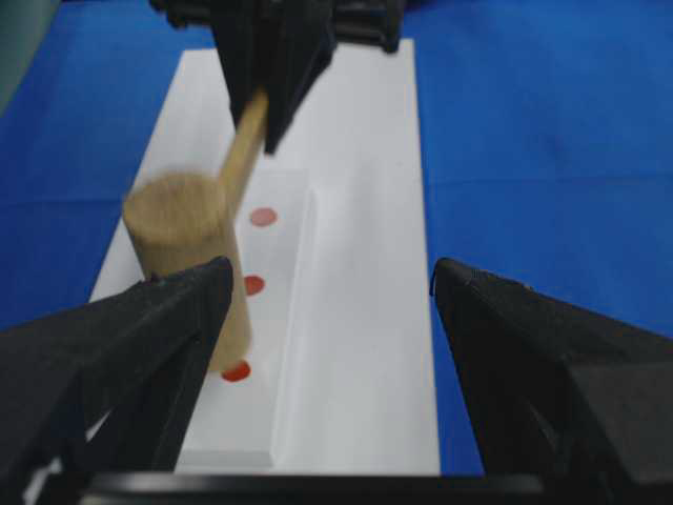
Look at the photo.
Query: In terms of depth, which comes first from the camera: the spot at pixel <432, 147> or the spot at pixel <58, 284>? Answer in JSON.
Result: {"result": "spot at pixel <58, 284>"}
Query: Compared with the spot at pixel <428, 103>, is the spot at pixel <568, 264> closer to the camera? Answer in JSON.
Result: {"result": true}
Query: What is the depth value of the spot at pixel <516, 175> in centimeters? Answer in JSON.
Result: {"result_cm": 48.7}
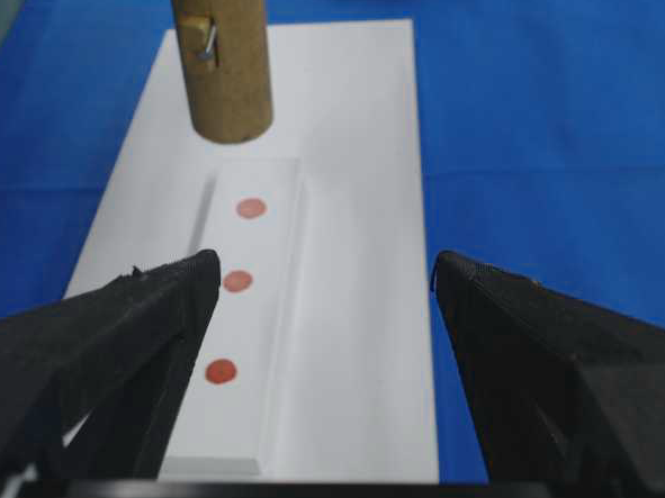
Query: In terms of depth, which comes first from the camera: the spot at pixel <351, 115> or the spot at pixel <11, 274>? Answer in JSON.
Result: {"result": "spot at pixel <11, 274>"}
Query: Compared with the spot at pixel <663, 126>, is the spot at pixel <300, 48> closer to the camera? Answer in JSON.
Result: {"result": false}
Query: What is the depth value of the spot at pixel <221, 227> in centimeters? Answer in JSON.
Result: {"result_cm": 43.4}
